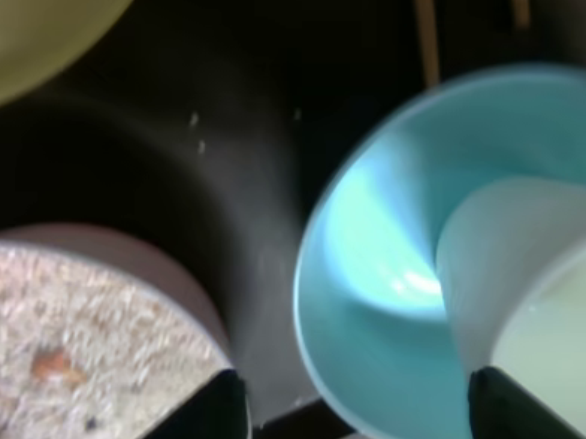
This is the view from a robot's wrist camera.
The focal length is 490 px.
the surface at (224, 427) or the surface at (328, 276) nearer camera	the surface at (224, 427)
